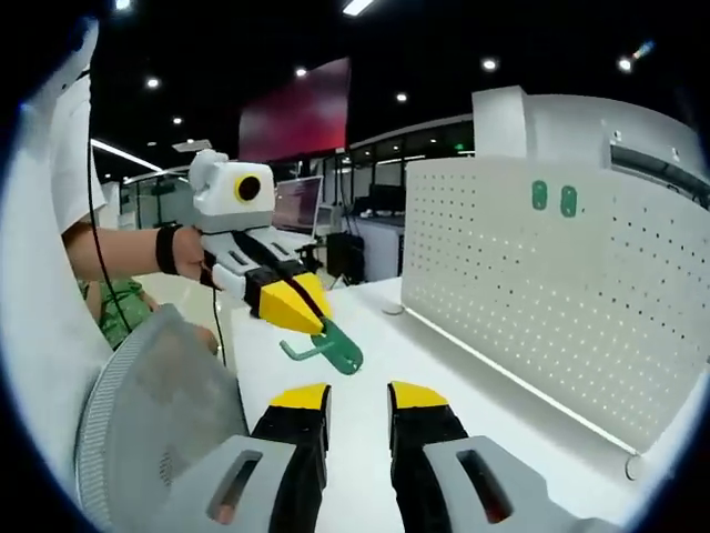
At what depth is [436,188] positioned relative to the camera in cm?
44.1

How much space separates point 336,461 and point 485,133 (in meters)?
3.070

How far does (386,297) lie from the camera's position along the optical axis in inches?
26.50

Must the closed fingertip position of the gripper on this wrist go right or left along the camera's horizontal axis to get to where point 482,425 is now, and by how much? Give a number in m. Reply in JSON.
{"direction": "right", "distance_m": 0.166}

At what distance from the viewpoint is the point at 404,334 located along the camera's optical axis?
49.5 cm

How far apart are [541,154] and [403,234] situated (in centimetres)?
194.8

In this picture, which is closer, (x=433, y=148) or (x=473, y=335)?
(x=473, y=335)

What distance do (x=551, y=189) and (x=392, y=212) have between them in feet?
9.465

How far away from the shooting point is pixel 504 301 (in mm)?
346

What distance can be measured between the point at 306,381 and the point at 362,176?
18.223 feet

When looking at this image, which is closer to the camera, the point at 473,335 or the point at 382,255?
the point at 473,335

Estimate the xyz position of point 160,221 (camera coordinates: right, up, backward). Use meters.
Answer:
(-5.129, 1.388, -4.332)

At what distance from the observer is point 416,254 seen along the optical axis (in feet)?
1.751

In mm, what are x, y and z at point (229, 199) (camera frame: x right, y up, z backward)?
(-110, 64, -170)

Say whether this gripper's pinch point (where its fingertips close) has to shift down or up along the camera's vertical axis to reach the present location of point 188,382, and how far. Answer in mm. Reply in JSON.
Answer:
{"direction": "down", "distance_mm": 82}

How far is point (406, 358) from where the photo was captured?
0.417m

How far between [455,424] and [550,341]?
34.1cm

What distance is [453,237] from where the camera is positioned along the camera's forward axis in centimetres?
42.9

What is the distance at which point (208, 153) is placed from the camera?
16.0 centimetres

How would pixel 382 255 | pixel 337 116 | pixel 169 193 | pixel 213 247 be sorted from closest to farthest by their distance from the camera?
pixel 213 247 → pixel 337 116 → pixel 382 255 → pixel 169 193

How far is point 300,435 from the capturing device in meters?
0.065

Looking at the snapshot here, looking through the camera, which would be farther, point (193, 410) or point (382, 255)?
point (382, 255)

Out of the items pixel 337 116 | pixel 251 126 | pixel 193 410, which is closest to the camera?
pixel 193 410

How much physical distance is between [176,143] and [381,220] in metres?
4.773

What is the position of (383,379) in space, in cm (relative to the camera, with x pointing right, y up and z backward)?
(4.1, -17.4, -36.5)

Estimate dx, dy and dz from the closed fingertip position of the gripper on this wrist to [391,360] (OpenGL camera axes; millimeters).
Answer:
(49, -103, -286)

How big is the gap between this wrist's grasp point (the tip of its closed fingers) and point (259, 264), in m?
0.127
